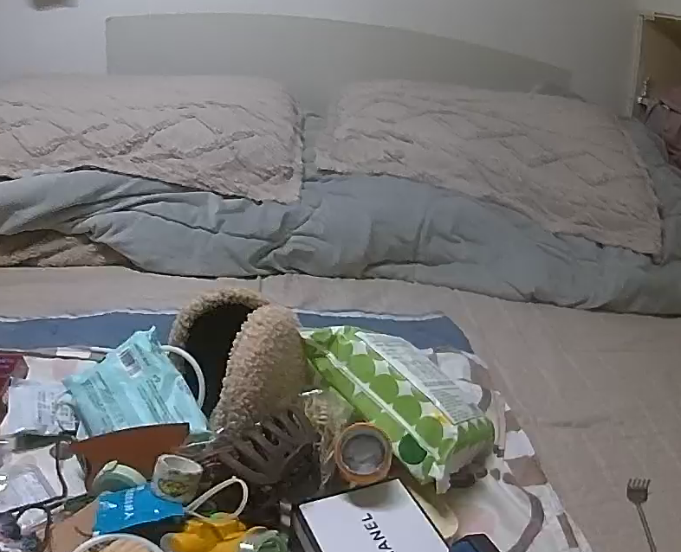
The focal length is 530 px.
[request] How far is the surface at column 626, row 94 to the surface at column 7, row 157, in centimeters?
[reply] 153 centimeters
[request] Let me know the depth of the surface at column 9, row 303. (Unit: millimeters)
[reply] 658 millimeters
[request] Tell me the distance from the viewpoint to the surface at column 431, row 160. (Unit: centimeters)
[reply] 90 centimeters
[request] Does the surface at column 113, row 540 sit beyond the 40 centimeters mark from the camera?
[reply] No
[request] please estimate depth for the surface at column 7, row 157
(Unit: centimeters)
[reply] 75 centimeters
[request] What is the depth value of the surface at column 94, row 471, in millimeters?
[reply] 383 millimeters
